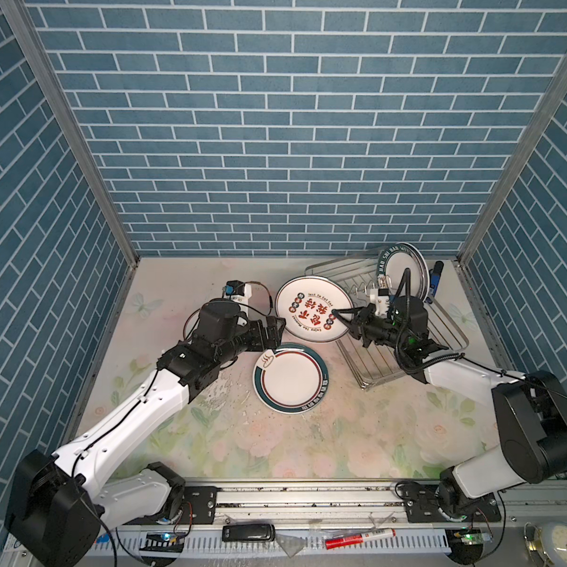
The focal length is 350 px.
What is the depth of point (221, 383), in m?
0.935
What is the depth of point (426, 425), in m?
0.869
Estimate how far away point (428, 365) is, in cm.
63.6
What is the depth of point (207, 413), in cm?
88.4
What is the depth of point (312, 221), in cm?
115.5
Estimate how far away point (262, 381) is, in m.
0.922
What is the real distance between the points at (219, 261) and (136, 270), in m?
0.290
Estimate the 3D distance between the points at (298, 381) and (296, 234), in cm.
51.6
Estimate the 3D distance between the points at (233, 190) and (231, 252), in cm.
26.3
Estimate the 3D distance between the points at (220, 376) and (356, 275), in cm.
54.8
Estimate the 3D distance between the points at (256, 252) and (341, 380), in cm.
56.2
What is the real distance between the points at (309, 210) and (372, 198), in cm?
20.0
